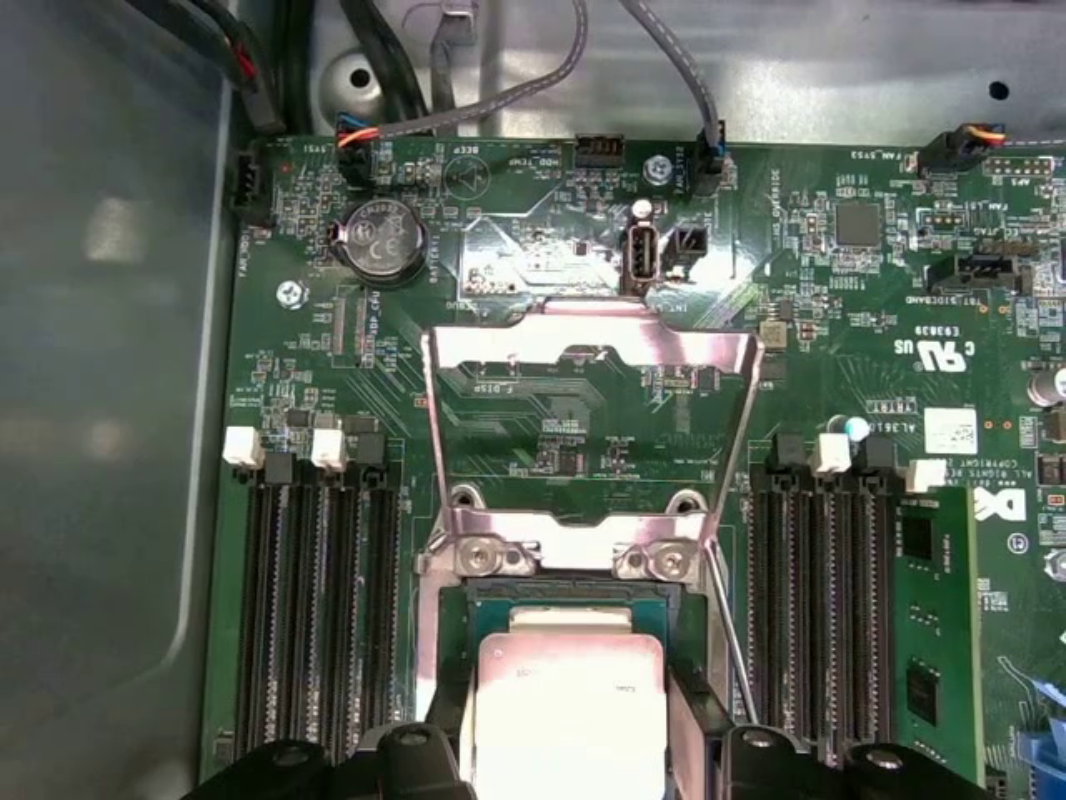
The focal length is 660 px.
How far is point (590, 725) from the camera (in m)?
0.142
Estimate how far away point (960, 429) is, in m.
0.165
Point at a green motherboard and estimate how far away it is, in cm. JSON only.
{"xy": [820, 254], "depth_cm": 17.0}
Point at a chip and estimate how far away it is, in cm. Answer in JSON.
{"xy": [856, 217], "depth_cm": 17.0}
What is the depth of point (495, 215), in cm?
17.2
